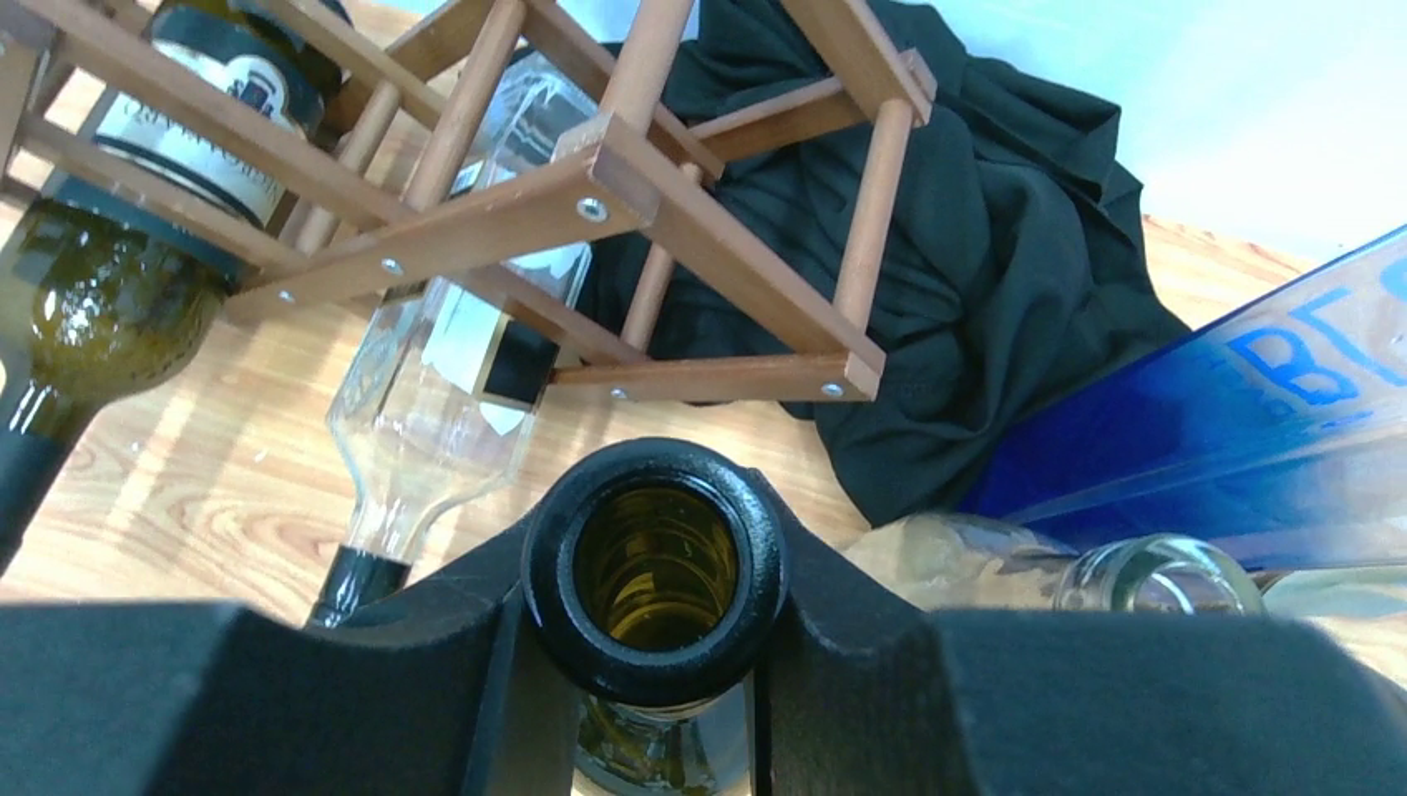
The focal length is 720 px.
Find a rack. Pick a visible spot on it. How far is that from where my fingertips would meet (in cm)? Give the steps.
Where the fingertips would meet: at (668, 487), depth ≈ 14.9 cm
Rack: at (632, 169), depth ≈ 15.9 cm
Forward = object depth - fingertip depth = 15.9 - 14.9 = 1.0 cm
Right of the fingertips ≈ -0.8 cm
Down from the fingertips ≈ -6.9 cm
Straight-line distance = √(forward² + right² + down²) = √(1.0² + (-0.8)² + (-6.9)²) = 7.0 cm
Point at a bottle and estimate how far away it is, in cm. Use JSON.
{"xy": [115, 282], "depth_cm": 28.6}
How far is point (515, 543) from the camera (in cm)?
10.2
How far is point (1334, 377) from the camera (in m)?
0.18
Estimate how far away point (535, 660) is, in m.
0.09
